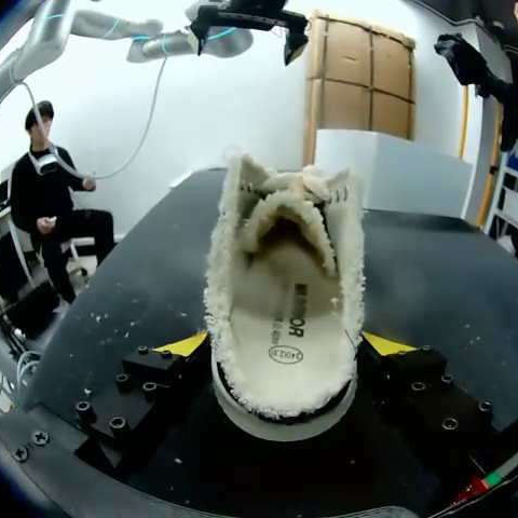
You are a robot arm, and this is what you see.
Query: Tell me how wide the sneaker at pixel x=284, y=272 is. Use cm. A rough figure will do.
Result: Approximately 7 cm.
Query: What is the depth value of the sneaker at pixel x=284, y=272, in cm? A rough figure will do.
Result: Roughly 15 cm.
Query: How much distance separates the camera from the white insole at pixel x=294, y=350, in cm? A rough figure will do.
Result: Close to 11 cm.
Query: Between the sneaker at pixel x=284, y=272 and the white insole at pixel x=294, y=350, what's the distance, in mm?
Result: Somewhere around 60 mm.
